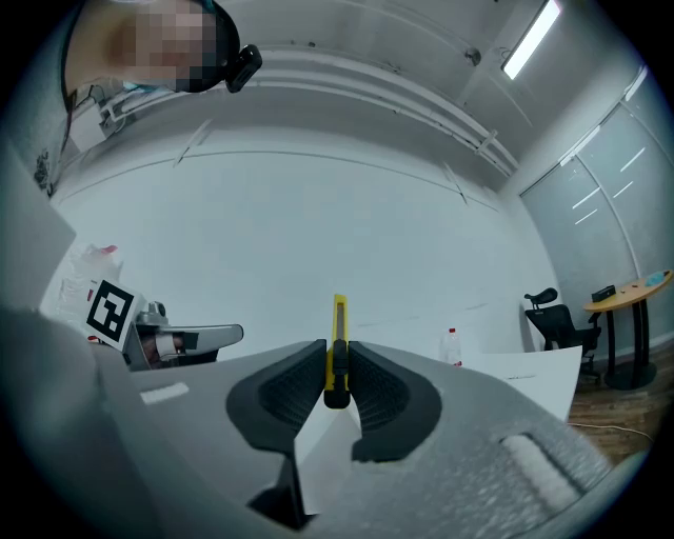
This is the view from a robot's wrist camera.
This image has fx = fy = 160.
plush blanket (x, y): not in view
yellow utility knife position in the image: column 338, row 352
